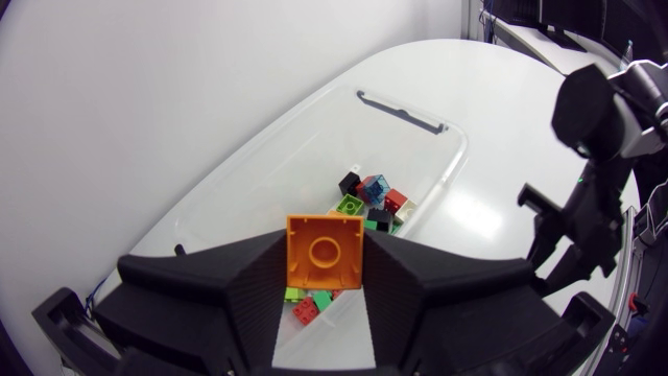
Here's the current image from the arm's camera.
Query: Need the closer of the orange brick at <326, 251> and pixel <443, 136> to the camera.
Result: the orange brick at <326, 251>
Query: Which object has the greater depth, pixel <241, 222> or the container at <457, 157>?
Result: pixel <241, 222>
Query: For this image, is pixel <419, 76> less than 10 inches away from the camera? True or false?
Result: false
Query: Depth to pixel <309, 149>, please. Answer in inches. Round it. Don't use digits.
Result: twelve inches
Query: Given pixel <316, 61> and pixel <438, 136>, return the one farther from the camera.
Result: pixel <316, 61>
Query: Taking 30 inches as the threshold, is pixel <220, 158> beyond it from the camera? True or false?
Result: false
